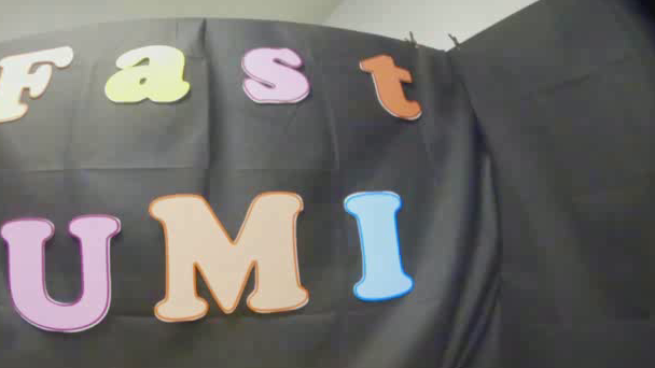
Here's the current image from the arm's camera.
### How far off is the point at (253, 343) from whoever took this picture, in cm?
Approx. 66.4 cm

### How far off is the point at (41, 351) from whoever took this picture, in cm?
Approx. 47.4 cm

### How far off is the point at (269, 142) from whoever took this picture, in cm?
Approx. 87.9 cm

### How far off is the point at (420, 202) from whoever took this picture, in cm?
Approx. 97.0 cm

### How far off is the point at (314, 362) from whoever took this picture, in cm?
Approx. 69.6 cm

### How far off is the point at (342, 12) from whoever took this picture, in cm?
Approx. 213.8 cm

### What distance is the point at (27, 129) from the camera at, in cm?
Approx. 66.4 cm

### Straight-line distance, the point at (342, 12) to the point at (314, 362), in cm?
Approx. 229.1 cm

